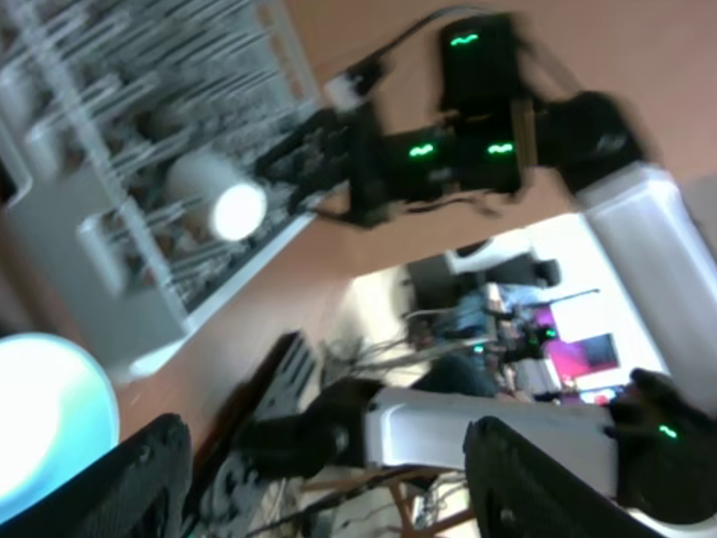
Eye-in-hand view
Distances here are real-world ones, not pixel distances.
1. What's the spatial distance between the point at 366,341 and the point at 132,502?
Best guess: 302.3 cm.
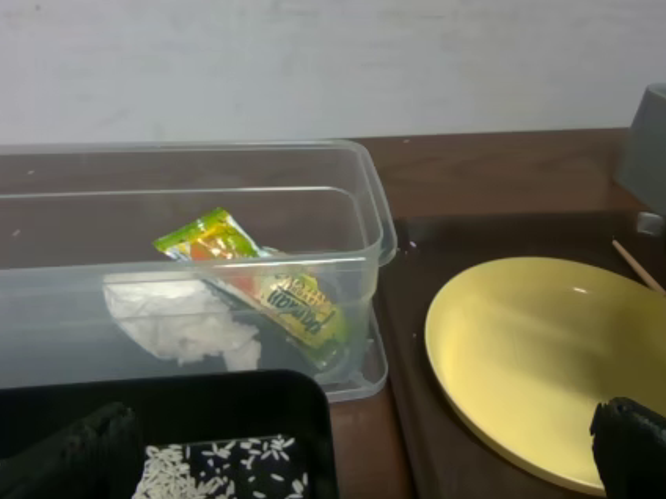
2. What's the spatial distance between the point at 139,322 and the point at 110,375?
Best guess: 4.4 cm.
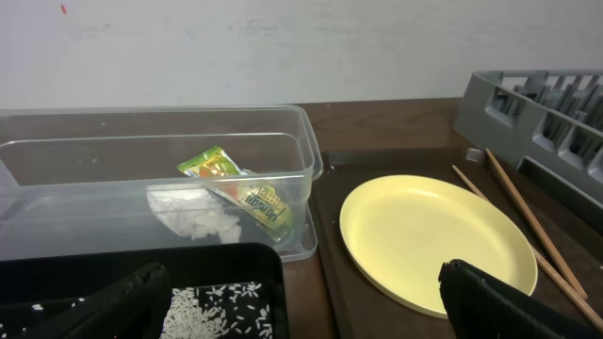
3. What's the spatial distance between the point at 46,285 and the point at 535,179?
Best guess: 53.6 cm.
